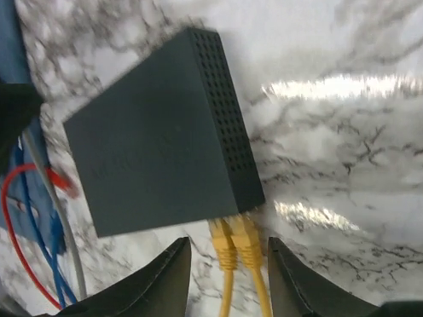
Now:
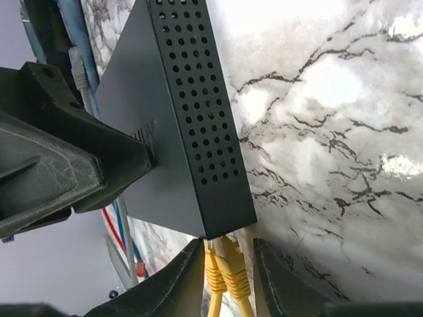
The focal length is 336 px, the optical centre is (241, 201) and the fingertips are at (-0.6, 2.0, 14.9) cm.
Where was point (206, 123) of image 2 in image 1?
[230, 126]
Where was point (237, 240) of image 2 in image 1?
[250, 219]
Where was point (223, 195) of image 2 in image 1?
[244, 180]
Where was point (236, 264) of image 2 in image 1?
[253, 238]
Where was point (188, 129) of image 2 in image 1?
[220, 129]
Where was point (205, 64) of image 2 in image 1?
[225, 84]
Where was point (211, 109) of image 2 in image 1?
[231, 116]
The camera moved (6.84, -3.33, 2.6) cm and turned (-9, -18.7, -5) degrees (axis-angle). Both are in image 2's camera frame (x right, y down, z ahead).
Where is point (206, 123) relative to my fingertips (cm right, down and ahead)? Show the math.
In image 1: (230, 126)
Lens distortion: small
Corrected for the turn = (230, 126) rotated by (9, 18.7, 5) degrees = (355, 67)
Parallax in x = 355 − 206 = 149 px
Pixels from centre = 355 − 241 = 114 px
Depth = (focal length × move right − pixels from centre × move ahead) ÷ parallax = (336 × 6.84 − 114 × 2.6) ÷ 149 = (2298.24 − 296.4) ÷ 149 = 2001.84 ÷ 149 = 13.4 cm
Right of the camera = (x − centre x) × depth ÷ focal length = (206 − 241) × 13.4 ÷ 336 = -1.4 cm
Down from the camera = (y − centre y) × depth ÷ focal length = (123 − 201) × 13.4 ÷ 336 = -3.1 cm
From the fingertips = (right, down, depth) − fingertips = (-1.4, -3.1, 13.4) − (-0.6, 2.0, 14.9) = (-0.8, -5.1, -1.5) cm
If I closed now, would that point be between the fingertips? no
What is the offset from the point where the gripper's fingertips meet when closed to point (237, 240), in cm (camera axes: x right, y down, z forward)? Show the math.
In image 1: (250, 219)
Lens distortion: small
Corrected for the turn = (250, 219) rotated by (9, 18.7, 5) degrees = (366, 171)
Parallax in x = 366 − 237 = 129 px
Pixels from centre = 366 − 241 = 125 px
Depth = (focal length × move right − pixels from centre × move ahead) ÷ parallax = (336 × 6.84 − 125 × 2.6) ÷ 129 = (2298.24 − 325) ÷ 129 = 1973.24 ÷ 129 = 15.3 cm
Right of the camera = (x − centre x) × depth ÷ focal length = (237 − 241) × 15.3 ÷ 336 = -0.2 cm
Down from the camera = (y − centre y) × depth ÷ focal length = (240 − 201) × 15.3 ÷ 336 = 1.8 cm
From the fingertips = (right, down, depth) − fingertips = (-0.2, 1.8, 15.3) − (-0.6, 2.0, 14.9) = (0.4, -0.2, 0.4) cm
If I closed now, would that point be between the fingertips? yes
